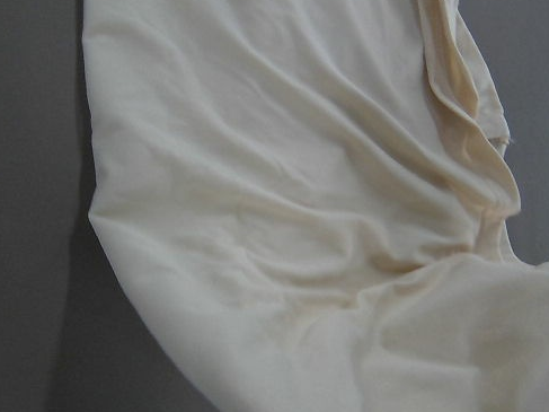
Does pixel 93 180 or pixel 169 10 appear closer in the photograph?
pixel 93 180

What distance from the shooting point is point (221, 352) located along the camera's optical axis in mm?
220

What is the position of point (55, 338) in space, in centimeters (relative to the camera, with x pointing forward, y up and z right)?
(26.2, -6.6, -10.9)

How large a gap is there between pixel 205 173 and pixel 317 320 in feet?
0.331

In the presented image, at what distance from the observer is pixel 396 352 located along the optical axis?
0.288 m

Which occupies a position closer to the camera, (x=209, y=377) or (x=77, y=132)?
(x=209, y=377)

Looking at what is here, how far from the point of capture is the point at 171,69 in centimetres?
29.3

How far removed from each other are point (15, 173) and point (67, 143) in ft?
0.094

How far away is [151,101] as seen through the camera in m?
0.286

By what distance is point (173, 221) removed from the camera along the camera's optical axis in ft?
0.905

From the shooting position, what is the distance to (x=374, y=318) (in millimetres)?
300

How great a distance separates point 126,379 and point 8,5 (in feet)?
0.653

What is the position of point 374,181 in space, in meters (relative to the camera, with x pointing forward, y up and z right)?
(0.340, 0.016, 0.065)

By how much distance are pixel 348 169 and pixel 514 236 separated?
0.165 metres

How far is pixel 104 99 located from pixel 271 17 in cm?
11.1

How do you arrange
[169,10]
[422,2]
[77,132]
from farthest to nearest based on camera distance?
[422,2] > [169,10] > [77,132]

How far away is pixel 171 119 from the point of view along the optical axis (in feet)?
0.942

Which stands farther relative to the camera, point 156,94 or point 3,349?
point 156,94

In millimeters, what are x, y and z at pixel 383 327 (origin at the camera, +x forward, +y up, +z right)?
(294, -69, 62)

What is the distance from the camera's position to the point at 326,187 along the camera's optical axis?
1.063ft

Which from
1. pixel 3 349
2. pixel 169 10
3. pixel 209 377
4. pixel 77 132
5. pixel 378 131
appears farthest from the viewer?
pixel 378 131

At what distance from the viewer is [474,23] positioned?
40.8 centimetres

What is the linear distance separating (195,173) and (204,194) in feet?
0.041
